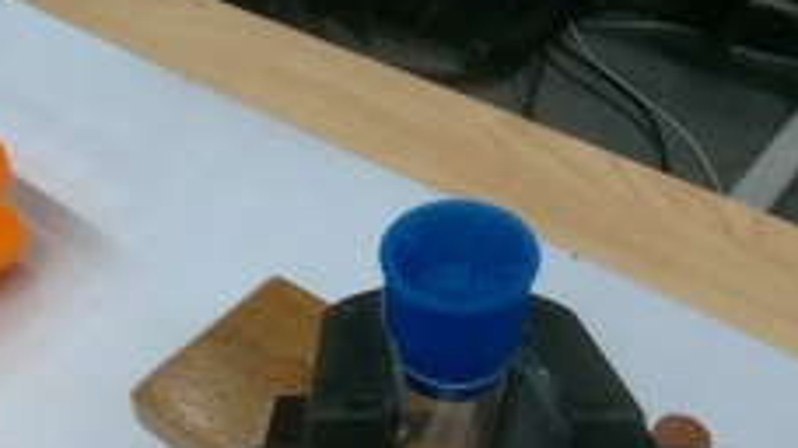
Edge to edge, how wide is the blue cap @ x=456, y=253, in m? 0.013 m
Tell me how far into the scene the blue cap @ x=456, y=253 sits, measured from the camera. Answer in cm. 7.2 cm
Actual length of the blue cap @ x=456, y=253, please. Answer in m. 0.020 m
